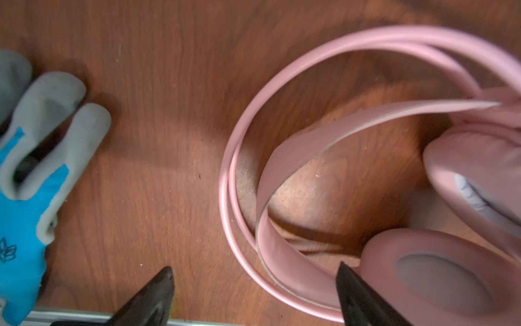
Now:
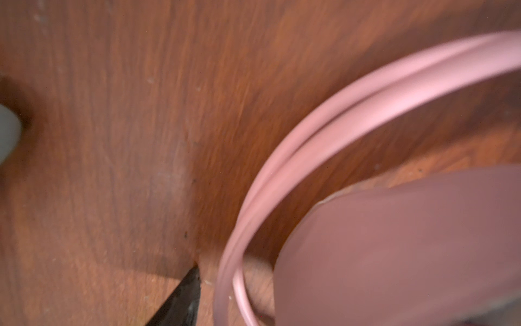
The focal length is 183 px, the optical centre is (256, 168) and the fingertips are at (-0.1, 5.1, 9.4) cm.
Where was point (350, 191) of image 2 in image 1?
[295, 137]
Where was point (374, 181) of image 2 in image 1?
[307, 129]
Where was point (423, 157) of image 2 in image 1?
[334, 111]
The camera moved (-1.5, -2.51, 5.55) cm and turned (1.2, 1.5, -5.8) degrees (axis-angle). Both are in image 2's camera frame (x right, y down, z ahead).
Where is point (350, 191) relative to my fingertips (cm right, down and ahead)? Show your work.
Match in image 1: (295, 137)
Lens distortion: small
Without the rotation = (295, 137) rotated by (-1.2, -1.5, 5.8) degrees = (293, 145)
Parallax in x = 293 - 350 = -57 px
Pixels from centre = 293 - 256 = 37 px
Depth = (focal length · move right - pixels from centre · move ahead) / parallax = (183 · (-1.5) - 37 · 5.55) / (-57) = (-274.5 - 205.35) / (-57) = -479.85 / (-57) = 8.4 cm
Right of the camera = (x - centre x) · depth / focal length = (350 - 256) · 8.4 / 183 = 4.3 cm
Down from the camera = (y - centre y) · depth / focal length = (191 - 168) · 8.4 / 183 = 1.1 cm
From the fingertips = (right, down, depth) - fingertips = (4.3, 1.1, 8.4) - (-0.1, 5.1, 9.4) = (4.4, -4.0, -1.0) cm
Between the fingers? no
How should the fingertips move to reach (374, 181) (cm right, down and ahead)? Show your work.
Match in image 1: (307, 129)
Lens distortion: small
Without the rotation = (307, 129) rotated by (-1.2, -1.5, 5.8) degrees = (305, 138)
Parallax in x = 305 - 374 = -69 px
Pixels from centre = 305 - 256 = 49 px
Depth = (focal length · move right - pixels from centre · move ahead) / parallax = (183 · (-1.5) - 49 · 5.55) / (-69) = (-274.5 - 271.95) / (-69) = -546.45 / (-69) = 7.9 cm
Right of the camera = (x - centre x) · depth / focal length = (374 - 256) · 7.9 / 183 = 5.1 cm
Down from the camera = (y - centre y) · depth / focal length = (181 - 168) · 7.9 / 183 = 0.6 cm
From the fingertips = (right, down, depth) - fingertips = (5.1, 0.6, 7.9) - (-0.1, 5.1, 9.4) = (5.2, -4.5, -1.5) cm
Between the fingers? no
